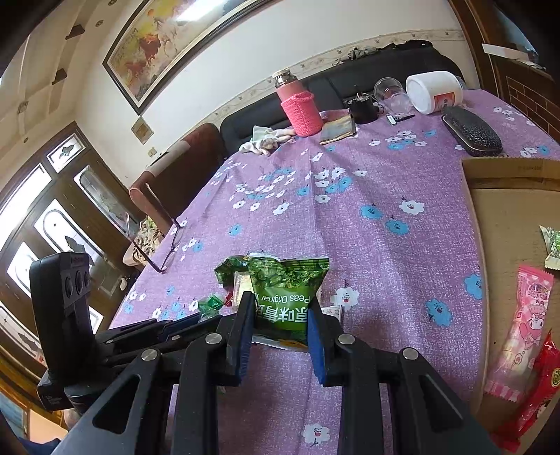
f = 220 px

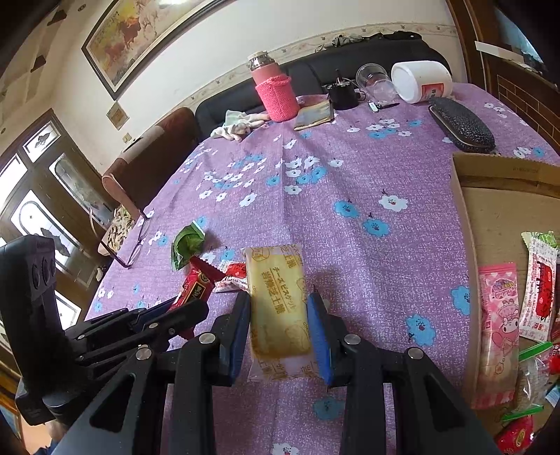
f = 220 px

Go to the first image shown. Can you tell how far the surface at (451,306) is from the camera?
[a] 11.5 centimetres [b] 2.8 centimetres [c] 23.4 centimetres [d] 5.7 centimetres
[a] 11.5 centimetres
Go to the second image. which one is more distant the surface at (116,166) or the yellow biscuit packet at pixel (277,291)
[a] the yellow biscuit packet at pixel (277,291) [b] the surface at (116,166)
[b] the surface at (116,166)
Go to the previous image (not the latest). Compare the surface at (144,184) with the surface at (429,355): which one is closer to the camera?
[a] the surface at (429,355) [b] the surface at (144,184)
[a] the surface at (429,355)
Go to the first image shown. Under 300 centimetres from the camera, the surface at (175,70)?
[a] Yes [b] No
[a] Yes
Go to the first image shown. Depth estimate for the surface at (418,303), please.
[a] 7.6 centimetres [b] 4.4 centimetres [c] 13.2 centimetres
[c] 13.2 centimetres
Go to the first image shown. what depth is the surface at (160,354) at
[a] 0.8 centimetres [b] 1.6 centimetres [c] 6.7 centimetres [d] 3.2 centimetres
[c] 6.7 centimetres
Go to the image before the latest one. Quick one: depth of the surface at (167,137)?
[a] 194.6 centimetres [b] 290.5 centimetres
[a] 194.6 centimetres
